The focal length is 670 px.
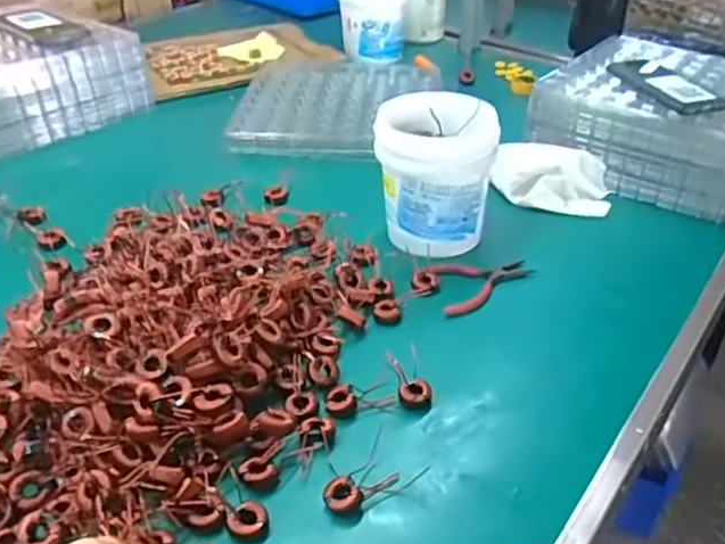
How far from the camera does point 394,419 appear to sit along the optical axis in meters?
0.54

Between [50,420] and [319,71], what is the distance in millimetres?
733

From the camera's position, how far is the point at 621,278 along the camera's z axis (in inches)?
27.22

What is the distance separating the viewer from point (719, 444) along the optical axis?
52.60 inches

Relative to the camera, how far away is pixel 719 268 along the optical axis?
68.6 centimetres

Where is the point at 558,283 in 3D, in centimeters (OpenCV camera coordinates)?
(20.4, 1.3, 68.4)

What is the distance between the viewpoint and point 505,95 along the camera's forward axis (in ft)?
3.75

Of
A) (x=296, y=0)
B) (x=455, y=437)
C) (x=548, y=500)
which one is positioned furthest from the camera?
(x=296, y=0)

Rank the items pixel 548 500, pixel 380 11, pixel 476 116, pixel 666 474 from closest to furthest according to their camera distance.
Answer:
pixel 548 500 → pixel 476 116 → pixel 666 474 → pixel 380 11

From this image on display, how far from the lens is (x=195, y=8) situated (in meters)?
1.57

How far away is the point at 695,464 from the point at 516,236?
0.89 metres

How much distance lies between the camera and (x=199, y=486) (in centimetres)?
46.1

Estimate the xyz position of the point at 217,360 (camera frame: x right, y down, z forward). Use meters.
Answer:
(-0.105, 0.066, 0.506)

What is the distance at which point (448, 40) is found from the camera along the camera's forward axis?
130.1 cm

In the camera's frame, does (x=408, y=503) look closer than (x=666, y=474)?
Yes

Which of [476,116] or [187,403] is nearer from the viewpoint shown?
[187,403]

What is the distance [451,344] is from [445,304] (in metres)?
0.06

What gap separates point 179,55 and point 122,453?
88.0cm

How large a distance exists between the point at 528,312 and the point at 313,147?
1.298 ft

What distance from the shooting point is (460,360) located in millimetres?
583

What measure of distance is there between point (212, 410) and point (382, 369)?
6.25 inches

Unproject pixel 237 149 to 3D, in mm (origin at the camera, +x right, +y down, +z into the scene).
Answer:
(-159, -156, 923)

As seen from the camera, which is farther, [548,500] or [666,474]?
[666,474]
